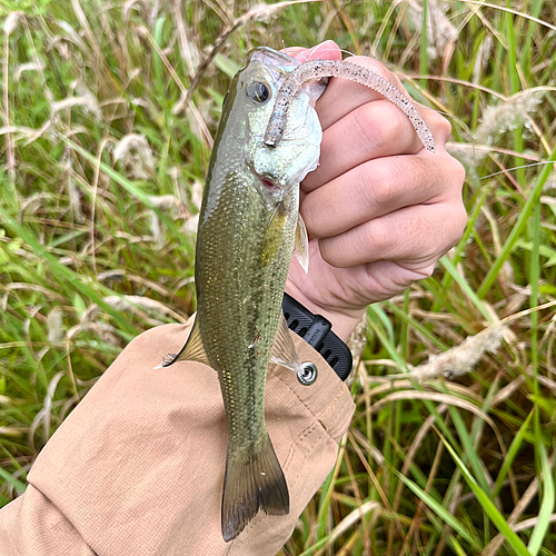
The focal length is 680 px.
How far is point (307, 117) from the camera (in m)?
0.269
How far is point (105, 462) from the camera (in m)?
0.279
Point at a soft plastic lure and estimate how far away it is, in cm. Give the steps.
Position in the image: (345, 73)
Endpoints: (280, 91), (411, 102)
Apparent size = √((411 − 280)² + (102 − 91)²) = 131 px
Actual size ≈ 5.1 cm
Distance = focal length × actual size / apparent size = 680 × 5.1 / 131 = 26.5 cm
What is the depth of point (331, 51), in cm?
27.7
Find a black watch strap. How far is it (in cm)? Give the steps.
Position in the image: (318, 335)
Endpoints: (284, 294), (350, 369)
Apparent size = √((350 − 284)² + (369 − 294)²) = 100 px
Actual size ≈ 5.0 cm
Distance = focal length × actual size / apparent size = 680 × 5.0 / 100 = 34.0 cm
